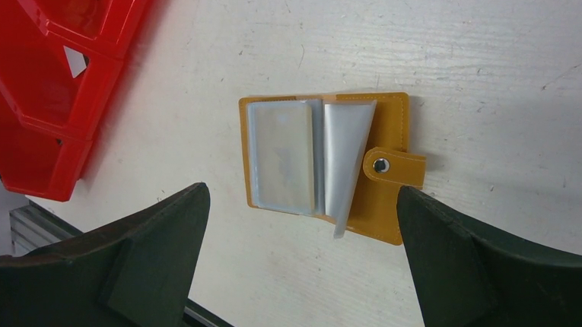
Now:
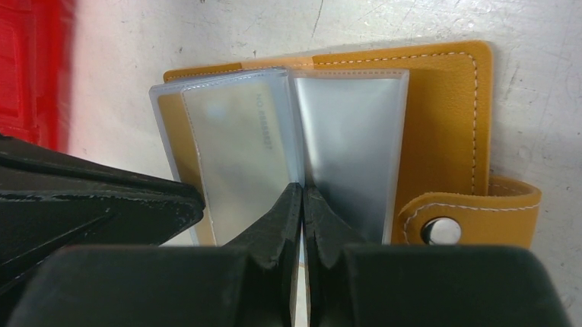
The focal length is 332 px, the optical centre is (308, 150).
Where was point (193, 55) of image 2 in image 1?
[230, 82]
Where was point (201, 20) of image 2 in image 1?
[238, 63]
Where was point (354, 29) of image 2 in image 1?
[317, 64]
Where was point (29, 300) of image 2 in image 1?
on the gripper
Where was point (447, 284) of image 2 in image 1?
on the gripper
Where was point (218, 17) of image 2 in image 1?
[248, 62]
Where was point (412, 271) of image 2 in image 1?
on the gripper
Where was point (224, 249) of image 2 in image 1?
on the gripper
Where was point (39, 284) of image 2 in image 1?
on the gripper
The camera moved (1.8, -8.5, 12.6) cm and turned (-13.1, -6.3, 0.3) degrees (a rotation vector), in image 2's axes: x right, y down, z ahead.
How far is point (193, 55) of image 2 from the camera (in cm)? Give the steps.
Match in image 1: (230, 82)
Lens distortion: small
Corrected for the turn = (230, 82) rotated by (13.1, 6.3, -0.3) degrees = (263, 0)
Parallax in x = 263 - 193 = 70 px
Pixels from centre = 263 - 308 = -45 px
Depth = (focal length * move right - pixels from centre * move ahead) / parallax = (332 * 1.8 - (-45) * 12.6) / 70 = (597.6 - (-567)) / 70 = 1164.6 / 70 = 16.6 cm
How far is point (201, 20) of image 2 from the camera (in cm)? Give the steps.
Match in image 1: (238, 63)
Lens distortion: small
Corrected for the turn = (238, 63) rotated by (13.1, 6.3, -0.3) degrees = (270, -22)
Parallax in x = 270 - 201 = 69 px
Pixels from centre = 270 - 308 = -38 px
Depth = (focal length * move right - pixels from centre * move ahead) / parallax = (332 * 1.8 - (-38) * 12.6) / 69 = (597.6 - (-478.8)) / 69 = 1076.4 / 69 = 15.6 cm
